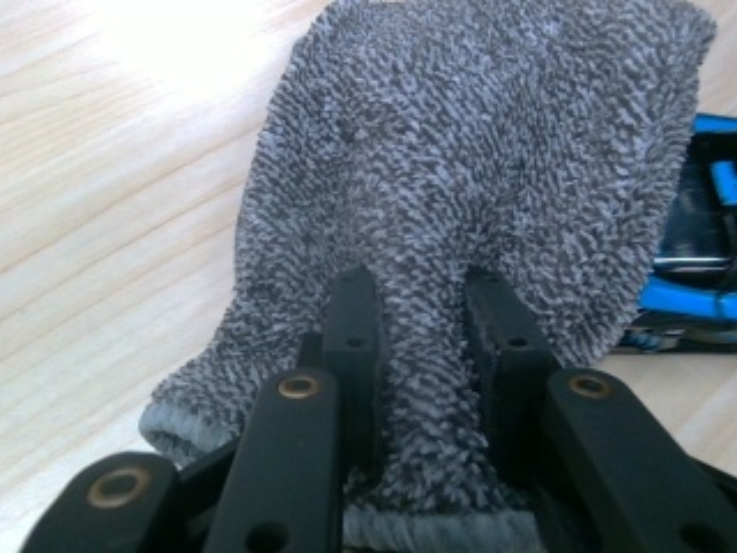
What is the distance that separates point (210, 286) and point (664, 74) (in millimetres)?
114

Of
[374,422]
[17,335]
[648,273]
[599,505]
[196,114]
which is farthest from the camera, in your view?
[196,114]

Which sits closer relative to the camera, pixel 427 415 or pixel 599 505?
pixel 599 505

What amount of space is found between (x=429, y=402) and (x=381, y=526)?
2.0 centimetres

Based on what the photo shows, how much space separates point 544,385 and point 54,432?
10.9 cm

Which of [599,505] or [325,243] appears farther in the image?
[325,243]

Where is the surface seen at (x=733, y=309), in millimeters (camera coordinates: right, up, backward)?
(84, -8, -114)

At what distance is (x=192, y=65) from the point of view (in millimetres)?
160

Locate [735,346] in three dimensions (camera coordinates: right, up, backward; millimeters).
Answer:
(94, -18, -127)

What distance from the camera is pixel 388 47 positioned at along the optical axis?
4.56 inches

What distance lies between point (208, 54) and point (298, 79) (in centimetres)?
5.8

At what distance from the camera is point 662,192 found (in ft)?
0.313

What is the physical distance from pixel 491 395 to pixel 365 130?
6.2 centimetres

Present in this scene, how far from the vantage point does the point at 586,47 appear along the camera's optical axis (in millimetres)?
106

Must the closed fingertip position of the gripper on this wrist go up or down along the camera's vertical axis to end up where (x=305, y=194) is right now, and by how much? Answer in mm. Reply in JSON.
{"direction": "up", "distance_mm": 26}

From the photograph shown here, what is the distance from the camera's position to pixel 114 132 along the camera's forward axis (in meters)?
0.148

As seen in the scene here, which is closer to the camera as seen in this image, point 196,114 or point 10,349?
point 10,349

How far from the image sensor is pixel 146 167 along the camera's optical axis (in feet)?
0.473

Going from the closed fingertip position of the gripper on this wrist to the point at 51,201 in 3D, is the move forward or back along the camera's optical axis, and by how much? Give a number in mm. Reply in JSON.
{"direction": "forward", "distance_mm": 24}

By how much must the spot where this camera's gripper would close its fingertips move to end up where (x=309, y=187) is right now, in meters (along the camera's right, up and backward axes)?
(-0.023, 0.028, -0.001)

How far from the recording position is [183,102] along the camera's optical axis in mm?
154

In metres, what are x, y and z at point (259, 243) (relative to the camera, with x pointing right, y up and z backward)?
(-0.024, 0.007, -0.111)

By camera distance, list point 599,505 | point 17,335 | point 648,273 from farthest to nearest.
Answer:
point 17,335
point 648,273
point 599,505

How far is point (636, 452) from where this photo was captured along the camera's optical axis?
2.24 inches

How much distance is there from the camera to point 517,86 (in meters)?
0.107

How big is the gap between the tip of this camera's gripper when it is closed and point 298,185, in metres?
0.039
